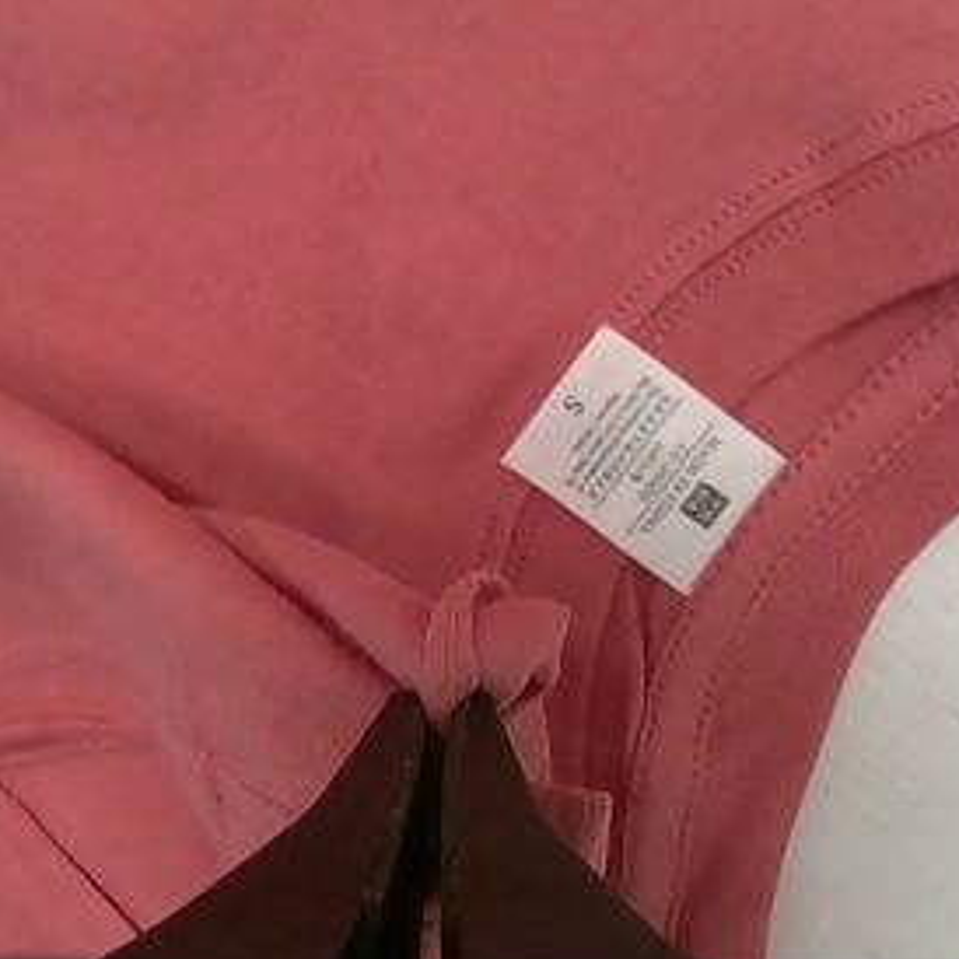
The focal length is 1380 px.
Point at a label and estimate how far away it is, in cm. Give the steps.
Pixel: (631, 449)
Edges: (554, 392), (734, 525)
Size in the image = sqrt((734 - 554)^2 + (525 - 392)^2) = 224 px
Real size: about 3.4 cm
Distance from the camera = focal length * real size / size in the image = 1380 * 3.4 / 224 = 20.9 cm
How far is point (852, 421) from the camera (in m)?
0.20
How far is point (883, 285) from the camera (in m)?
0.20
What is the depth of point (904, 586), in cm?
20.5
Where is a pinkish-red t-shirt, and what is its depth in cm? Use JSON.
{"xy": [12, 190], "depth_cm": 21.8}
